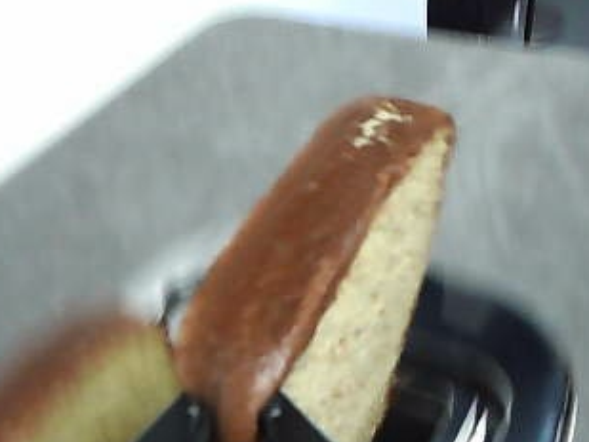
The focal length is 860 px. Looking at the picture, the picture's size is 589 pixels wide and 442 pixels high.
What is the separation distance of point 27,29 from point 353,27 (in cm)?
35.9

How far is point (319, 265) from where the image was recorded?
129 mm

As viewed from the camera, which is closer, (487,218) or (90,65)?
(487,218)

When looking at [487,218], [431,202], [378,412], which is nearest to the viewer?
[431,202]

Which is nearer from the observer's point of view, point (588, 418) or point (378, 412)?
point (378, 412)

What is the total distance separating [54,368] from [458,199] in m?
0.49

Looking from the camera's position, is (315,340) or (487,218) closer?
(315,340)

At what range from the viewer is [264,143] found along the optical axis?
0.75 metres

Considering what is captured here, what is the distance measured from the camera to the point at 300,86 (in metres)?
0.84

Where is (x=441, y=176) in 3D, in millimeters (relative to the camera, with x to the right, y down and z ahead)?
(31, -9, 184)

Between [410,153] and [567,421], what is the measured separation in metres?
0.14

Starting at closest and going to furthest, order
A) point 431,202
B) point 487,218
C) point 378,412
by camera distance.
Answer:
point 431,202, point 378,412, point 487,218

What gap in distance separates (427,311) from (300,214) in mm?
161

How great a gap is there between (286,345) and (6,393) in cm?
11.9

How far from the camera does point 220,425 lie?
113mm

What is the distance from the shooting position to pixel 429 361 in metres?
0.27

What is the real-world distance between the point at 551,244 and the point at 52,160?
42.2 centimetres

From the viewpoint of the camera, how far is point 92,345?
0.746 feet

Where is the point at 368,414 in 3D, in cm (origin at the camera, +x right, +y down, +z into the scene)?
(1.8, 4.7, 20.9)

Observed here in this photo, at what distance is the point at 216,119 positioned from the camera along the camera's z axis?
0.80m

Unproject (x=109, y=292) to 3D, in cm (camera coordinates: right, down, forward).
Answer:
(-13.0, 5.1, 60.2)

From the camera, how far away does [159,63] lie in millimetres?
901

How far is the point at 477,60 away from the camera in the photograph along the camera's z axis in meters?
0.85
